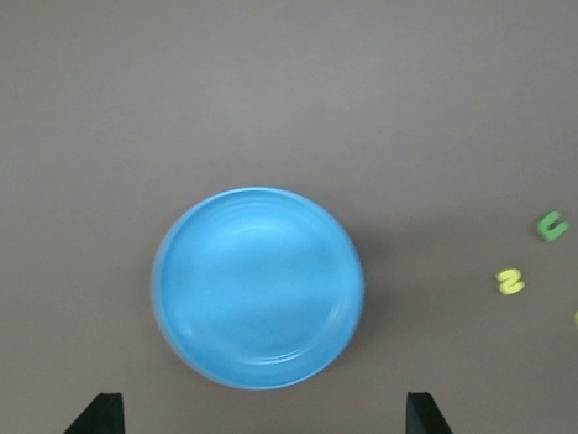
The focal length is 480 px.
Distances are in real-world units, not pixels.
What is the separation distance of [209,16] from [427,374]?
41.2cm

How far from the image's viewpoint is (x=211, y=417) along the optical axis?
497mm

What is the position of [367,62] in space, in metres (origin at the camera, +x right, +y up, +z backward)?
(0.074, 0.146, -0.452)

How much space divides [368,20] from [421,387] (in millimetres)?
367

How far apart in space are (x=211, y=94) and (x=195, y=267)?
0.551 feet

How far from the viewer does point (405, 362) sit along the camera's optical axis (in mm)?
484

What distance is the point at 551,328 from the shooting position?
0.476m

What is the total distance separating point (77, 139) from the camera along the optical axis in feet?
1.536

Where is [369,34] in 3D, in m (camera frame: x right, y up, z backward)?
(0.076, 0.172, -0.449)

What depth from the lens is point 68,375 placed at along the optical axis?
49.6 centimetres

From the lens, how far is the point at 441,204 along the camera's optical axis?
0.465m

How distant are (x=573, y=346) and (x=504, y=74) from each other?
281 millimetres

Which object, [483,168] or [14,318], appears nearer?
[483,168]

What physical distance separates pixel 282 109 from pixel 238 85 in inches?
1.84

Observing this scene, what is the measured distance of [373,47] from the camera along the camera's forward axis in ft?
1.478

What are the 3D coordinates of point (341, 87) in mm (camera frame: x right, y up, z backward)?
(50, 123, -455)

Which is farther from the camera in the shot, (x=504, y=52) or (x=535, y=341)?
(x=535, y=341)

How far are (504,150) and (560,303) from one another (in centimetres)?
16.5

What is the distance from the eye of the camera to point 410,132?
458 millimetres

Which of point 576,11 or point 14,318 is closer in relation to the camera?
point 576,11

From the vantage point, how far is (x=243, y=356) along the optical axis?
1.575ft
